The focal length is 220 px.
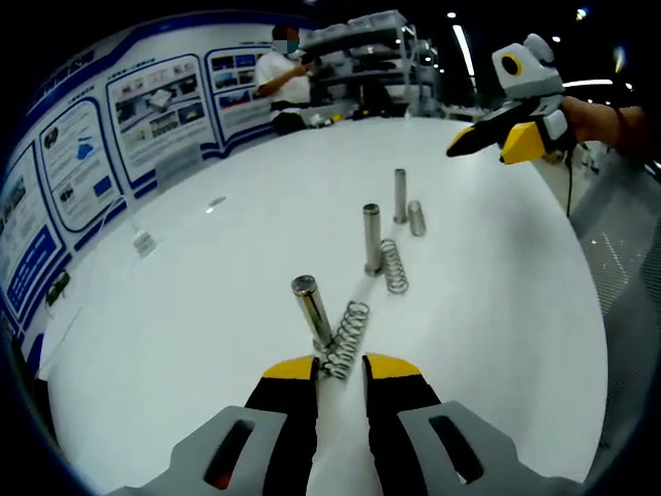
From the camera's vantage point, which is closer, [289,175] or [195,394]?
[195,394]

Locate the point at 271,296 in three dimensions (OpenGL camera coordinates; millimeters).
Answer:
(-54, -36, -174)

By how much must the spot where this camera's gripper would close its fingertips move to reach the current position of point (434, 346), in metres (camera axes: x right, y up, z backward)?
(0.058, 0.000, -0.004)

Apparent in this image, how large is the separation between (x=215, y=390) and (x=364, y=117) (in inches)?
65.82

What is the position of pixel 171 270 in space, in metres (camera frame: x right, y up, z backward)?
(-0.215, -0.022, -0.227)

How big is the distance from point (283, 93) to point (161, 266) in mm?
1545

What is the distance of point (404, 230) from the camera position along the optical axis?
218 millimetres

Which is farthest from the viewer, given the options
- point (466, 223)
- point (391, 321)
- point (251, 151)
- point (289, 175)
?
point (251, 151)

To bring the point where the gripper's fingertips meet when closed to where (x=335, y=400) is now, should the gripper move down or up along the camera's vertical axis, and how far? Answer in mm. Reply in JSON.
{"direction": "down", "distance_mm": 24}

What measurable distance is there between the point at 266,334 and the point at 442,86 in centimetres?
470.0

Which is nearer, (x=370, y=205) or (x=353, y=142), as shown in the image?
(x=370, y=205)

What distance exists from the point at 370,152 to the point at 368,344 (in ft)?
1.56

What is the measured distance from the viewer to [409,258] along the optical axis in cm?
18.5

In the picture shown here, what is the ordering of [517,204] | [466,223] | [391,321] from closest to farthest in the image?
[391,321], [466,223], [517,204]

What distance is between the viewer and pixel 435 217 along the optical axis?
0.23 metres

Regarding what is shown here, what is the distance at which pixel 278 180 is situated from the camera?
41.4 centimetres

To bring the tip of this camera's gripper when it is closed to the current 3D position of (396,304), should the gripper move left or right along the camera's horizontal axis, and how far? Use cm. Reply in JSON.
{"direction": "right", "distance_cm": 4.0}

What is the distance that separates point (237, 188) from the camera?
43.0 centimetres

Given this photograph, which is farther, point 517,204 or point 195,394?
point 517,204

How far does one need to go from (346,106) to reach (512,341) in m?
2.56

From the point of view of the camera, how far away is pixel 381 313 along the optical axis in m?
0.15

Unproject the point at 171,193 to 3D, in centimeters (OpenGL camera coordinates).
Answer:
(-59.5, 21.5, -60.8)

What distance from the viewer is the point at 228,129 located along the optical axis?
180.5 centimetres

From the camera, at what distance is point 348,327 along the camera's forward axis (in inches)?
5.59

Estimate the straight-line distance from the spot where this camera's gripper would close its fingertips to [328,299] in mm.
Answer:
55

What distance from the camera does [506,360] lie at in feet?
0.32

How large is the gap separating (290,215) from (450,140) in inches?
24.65
